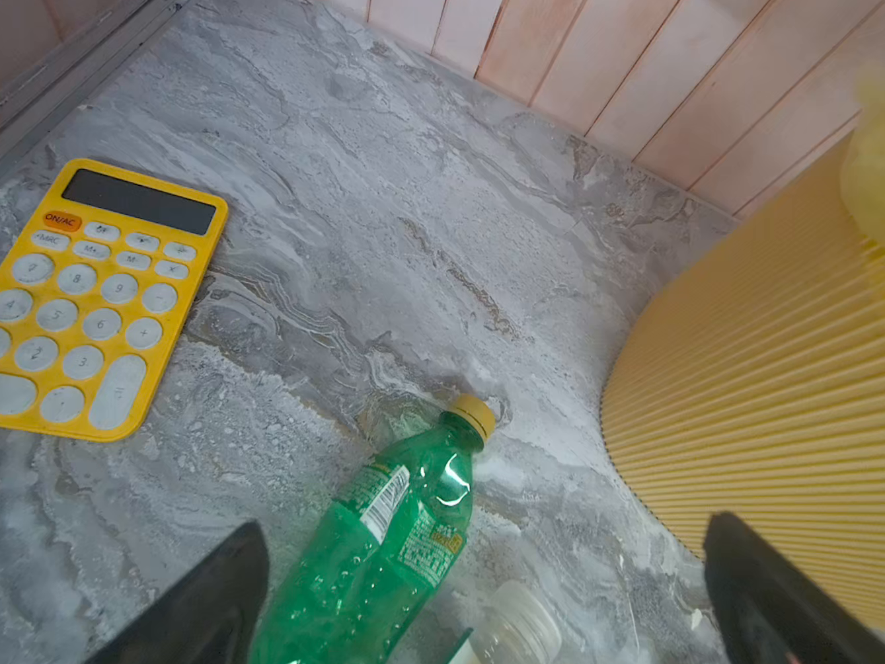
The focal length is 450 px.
If the green plastic bottle near (390, 536) is struck on the side facing away from the yellow calculator near (56, 357), which way does it get knocked from the camera's view, left or right? -> left
If a robot used the green plastic bottle near (390, 536)'s position as its estimate of where the yellow calculator near (56, 357) is, which way would that estimate be off in the image, right or left? -> right
After rotating the image 180 degrees, would the green plastic bottle near (390, 536) be shown lower than the yellow calculator near (56, 357)? -> no
